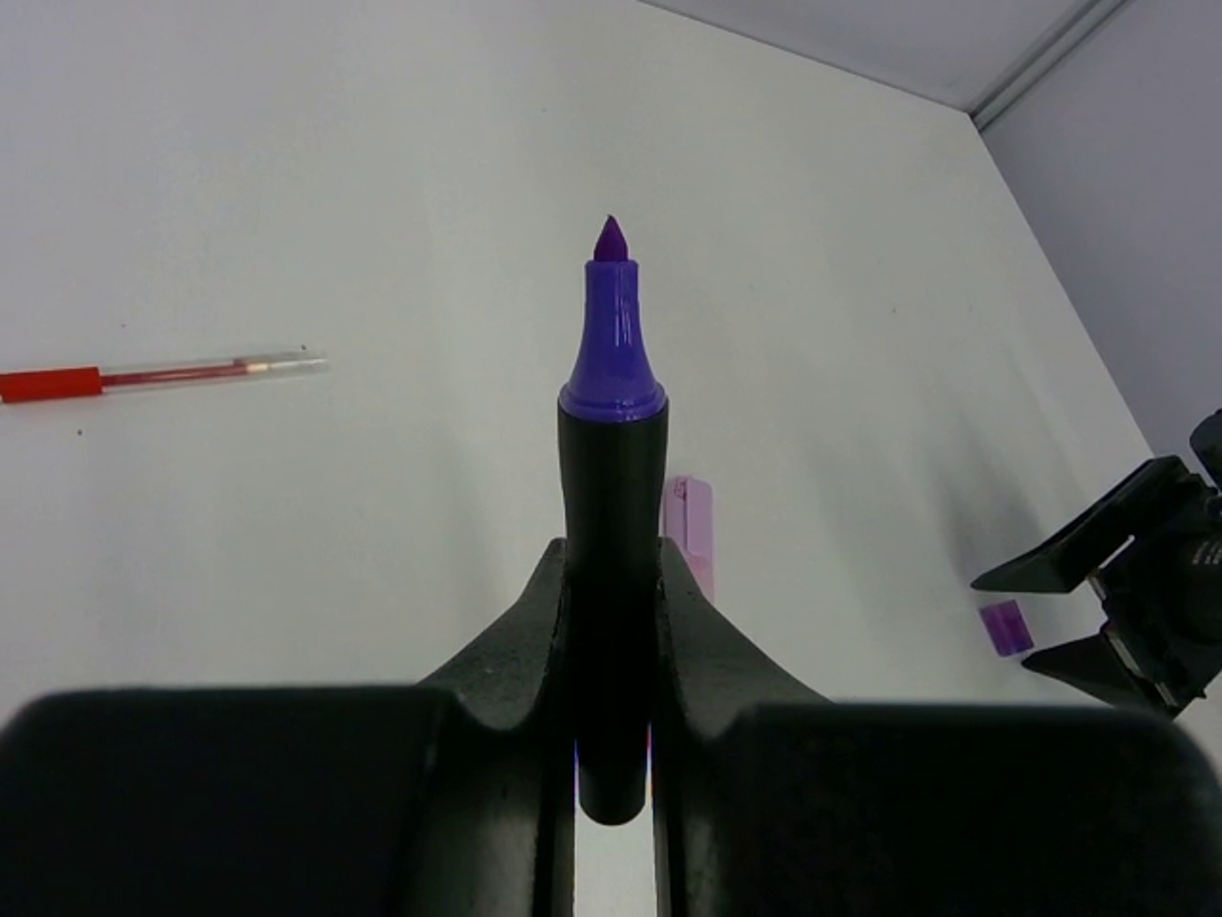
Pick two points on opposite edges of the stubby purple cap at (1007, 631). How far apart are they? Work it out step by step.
True size ≈ 3.4 cm
Edge pixels: (995, 602), (1017, 654)
Size in pixels = √((1017 - 995)² + (654 - 602)²) = 56 px
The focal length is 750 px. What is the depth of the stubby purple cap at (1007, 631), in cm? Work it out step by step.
Distance from the camera = focal length × true size / size in pixels = 750 × 3.4 / 56 = 45.5 cm
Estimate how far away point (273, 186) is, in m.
0.352
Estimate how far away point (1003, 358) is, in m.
0.613
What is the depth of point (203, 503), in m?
0.279
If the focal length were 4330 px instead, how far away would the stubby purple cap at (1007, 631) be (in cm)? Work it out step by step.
Distance from the camera = focal length × true size / size in pixels = 4330 × 3.4 / 56 = 262.9 cm
